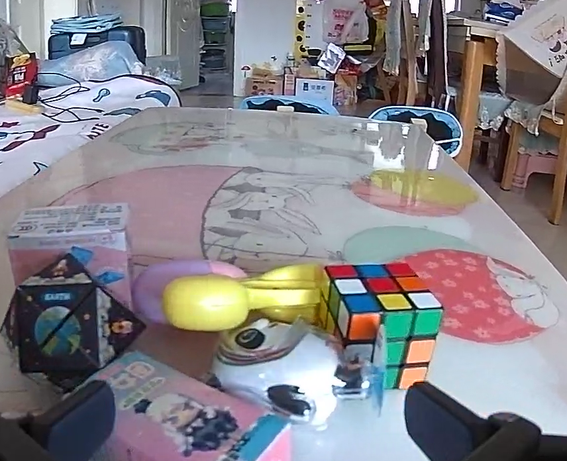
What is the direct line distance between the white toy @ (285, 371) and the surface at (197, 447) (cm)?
4.9
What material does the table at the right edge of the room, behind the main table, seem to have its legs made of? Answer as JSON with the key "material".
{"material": "wood"}
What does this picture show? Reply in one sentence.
A cluster of colourful toys and small boxes sits on a glossy table decorated with rabbit drawings, in a cluttered home with gripper fingers visible at the bottom edge.
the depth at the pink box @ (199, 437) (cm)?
15.1
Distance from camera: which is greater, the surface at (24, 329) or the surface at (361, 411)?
surface at (361, 411)
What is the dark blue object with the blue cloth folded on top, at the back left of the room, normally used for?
Carrying belongings when travelling
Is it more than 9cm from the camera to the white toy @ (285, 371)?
Yep
